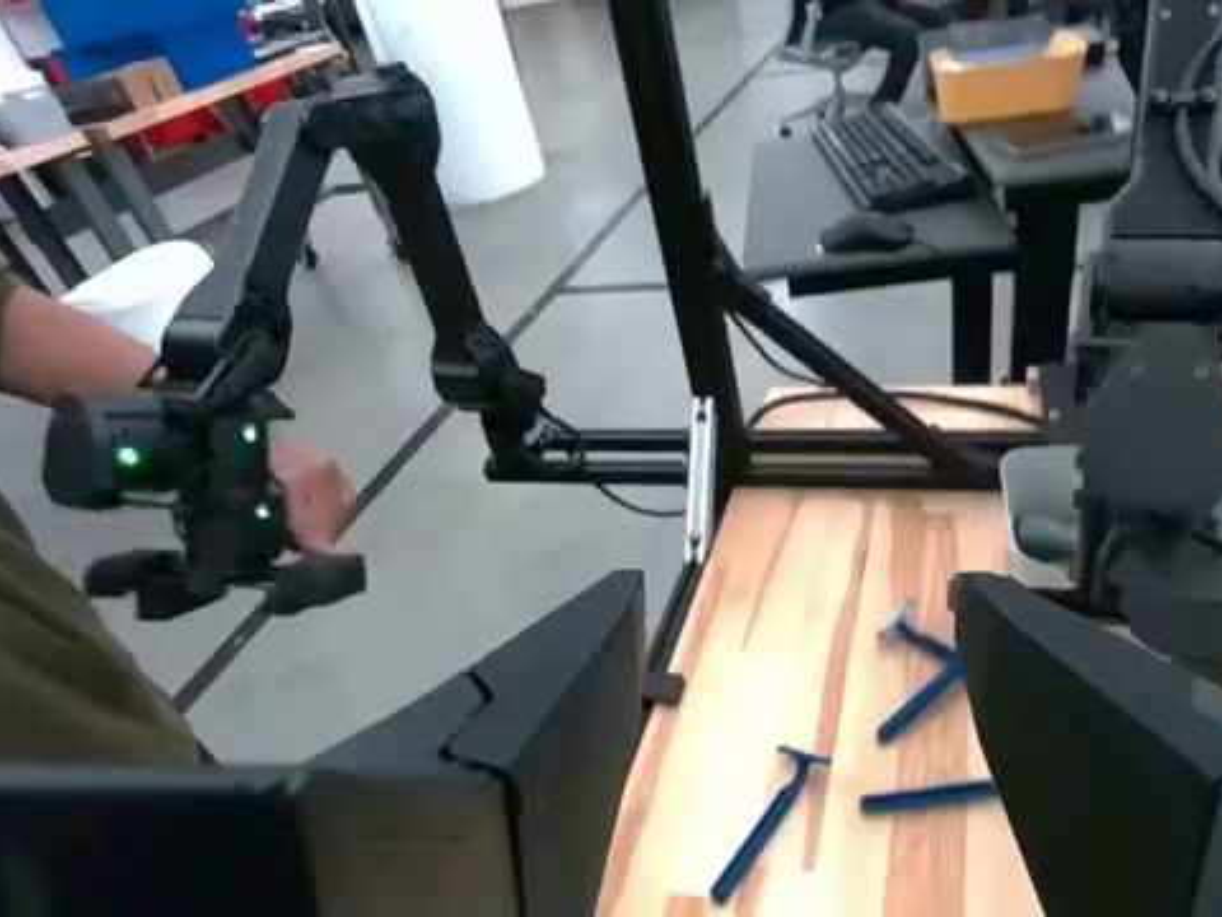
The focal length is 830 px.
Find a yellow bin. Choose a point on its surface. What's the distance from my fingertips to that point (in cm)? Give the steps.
Where the fingertips would meet: pixel (806, 603), depth ≈ 10.9 cm
Yellow bin: pixel (1004, 90), depth ≈ 114.3 cm
Ahead = object depth − fingertip depth = 114.3 − 10.9 = 103.4 cm
Right of the fingertips ≈ 37.7 cm
Down from the fingertips ≈ -53.7 cm
Total distance = √(ahead² + right² + down²) = √(103.4² + 37.7² + (-53.7)²) = 122.5 cm
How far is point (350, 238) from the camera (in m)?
4.66
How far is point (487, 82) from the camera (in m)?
4.23
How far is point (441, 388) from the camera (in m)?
0.84
